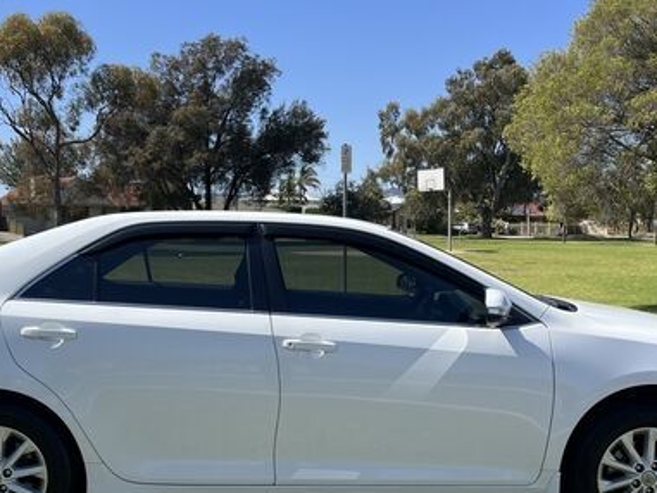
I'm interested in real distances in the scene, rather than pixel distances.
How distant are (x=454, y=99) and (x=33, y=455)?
226 ft

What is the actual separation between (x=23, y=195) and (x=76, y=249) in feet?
189

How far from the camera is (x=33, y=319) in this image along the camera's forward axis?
3.85m

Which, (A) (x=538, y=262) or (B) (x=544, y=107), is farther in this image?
(A) (x=538, y=262)

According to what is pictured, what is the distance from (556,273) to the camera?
25.2 meters

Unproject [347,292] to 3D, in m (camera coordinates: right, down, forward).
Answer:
(0.10, 0.23, 4.24)

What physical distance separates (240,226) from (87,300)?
2.76ft

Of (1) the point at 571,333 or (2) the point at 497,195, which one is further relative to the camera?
(2) the point at 497,195

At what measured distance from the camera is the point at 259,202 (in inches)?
2160

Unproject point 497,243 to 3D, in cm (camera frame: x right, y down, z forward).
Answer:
(1177, -15, 5880)

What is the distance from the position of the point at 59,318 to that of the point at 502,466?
7.33 feet

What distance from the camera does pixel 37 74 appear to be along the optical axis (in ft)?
144

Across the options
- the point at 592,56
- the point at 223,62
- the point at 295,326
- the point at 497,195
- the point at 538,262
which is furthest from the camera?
the point at 497,195

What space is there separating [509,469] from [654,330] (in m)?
1.06

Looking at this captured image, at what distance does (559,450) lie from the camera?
4.02m

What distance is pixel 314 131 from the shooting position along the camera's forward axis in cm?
5186

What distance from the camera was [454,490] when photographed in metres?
4.01

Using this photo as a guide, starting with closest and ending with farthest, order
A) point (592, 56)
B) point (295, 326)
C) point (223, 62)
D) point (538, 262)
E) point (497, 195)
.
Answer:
point (295, 326) → point (592, 56) → point (538, 262) → point (223, 62) → point (497, 195)

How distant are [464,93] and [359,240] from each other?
67562 mm

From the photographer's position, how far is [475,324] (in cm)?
407

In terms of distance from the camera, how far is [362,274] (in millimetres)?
4295

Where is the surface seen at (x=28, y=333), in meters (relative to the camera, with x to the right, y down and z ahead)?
(-1.40, 0.41, 3.82)

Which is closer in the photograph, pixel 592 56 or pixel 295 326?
pixel 295 326
